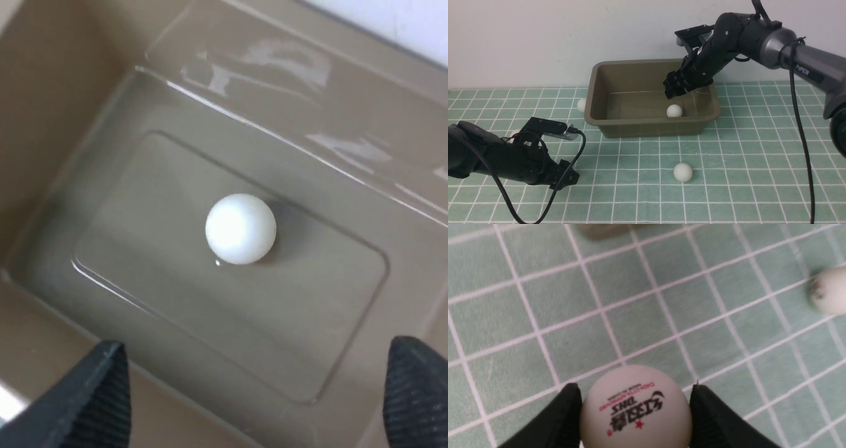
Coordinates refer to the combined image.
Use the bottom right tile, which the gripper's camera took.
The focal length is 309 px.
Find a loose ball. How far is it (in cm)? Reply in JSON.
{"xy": [828, 291], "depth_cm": 25.8}
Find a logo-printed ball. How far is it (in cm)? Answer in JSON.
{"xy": [636, 408], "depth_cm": 9.6}
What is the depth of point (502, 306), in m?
0.201
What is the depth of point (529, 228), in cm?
21.5
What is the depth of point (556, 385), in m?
0.201
